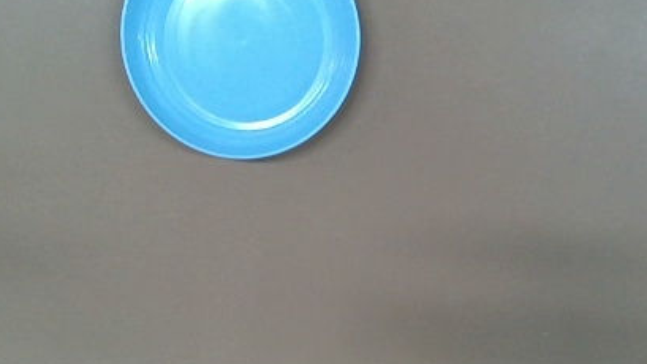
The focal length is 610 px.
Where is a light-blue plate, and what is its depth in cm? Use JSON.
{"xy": [242, 37], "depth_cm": 52.3}
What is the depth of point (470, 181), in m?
0.546
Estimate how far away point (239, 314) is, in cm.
57.5
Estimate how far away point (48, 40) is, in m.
0.530
